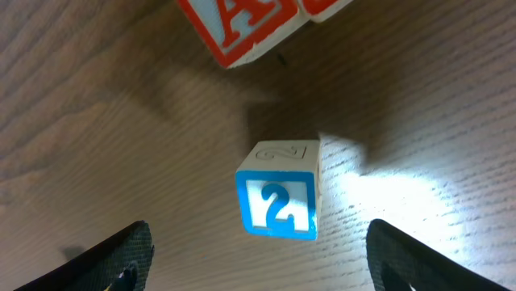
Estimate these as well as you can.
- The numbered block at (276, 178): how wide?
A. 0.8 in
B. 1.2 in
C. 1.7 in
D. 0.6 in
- B
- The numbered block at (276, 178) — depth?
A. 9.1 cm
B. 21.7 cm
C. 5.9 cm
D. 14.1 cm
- A
